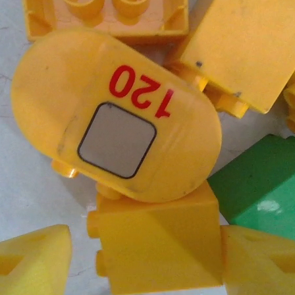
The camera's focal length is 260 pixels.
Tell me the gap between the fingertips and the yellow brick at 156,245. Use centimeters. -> 1.3 centimeters
